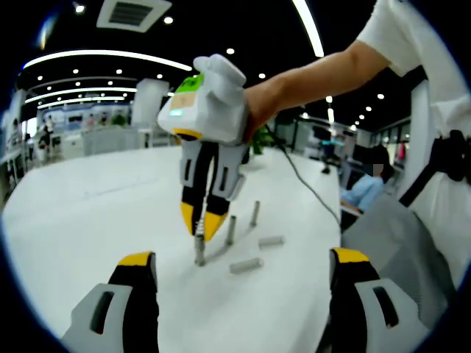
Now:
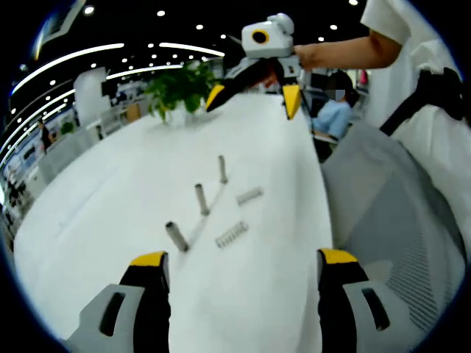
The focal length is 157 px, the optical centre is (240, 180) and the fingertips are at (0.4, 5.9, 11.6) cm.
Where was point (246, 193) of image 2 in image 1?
[270, 238]
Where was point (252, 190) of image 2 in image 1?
[276, 236]
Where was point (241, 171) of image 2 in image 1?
[270, 220]
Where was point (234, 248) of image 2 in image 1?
[246, 278]
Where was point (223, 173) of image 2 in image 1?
[255, 217]
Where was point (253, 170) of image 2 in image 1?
[281, 222]
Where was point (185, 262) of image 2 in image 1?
[197, 274]
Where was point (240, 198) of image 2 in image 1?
[263, 240]
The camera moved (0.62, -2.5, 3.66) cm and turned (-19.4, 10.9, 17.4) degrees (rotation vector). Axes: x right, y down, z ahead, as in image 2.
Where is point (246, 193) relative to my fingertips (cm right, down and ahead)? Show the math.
In image 1: (270, 238)
Lens distortion: too large to triangulate
Depth by eye: about 27.9 cm
Right of the camera: about 1.2 cm
Down from the camera: about 2.4 cm
Offset = (right, down, depth) - fingertips = (1.2, 2.4, 27.9) - (0.4, 5.9, 11.6) = (0.8, -3.5, 16.3) cm
Between the fingers? no
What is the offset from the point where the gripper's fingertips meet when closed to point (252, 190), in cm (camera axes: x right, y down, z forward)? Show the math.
In image 1: (276, 236)
Lens distortion: too large to triangulate
Depth by eye: about 28.6 cm
Right of the camera = (x - centre x) * depth / focal length = (252 - 240) * 28.6 / 157 = 2.2 cm
Down from the camera = (y - centre y) * depth / focal length = (190 - 180) * 28.6 / 157 = 1.8 cm
Offset = (right, down, depth) - fingertips = (2.2, 1.8, 28.6) - (0.4, 5.9, 11.6) = (1.8, -4.1, 17.0) cm
Between the fingers? no
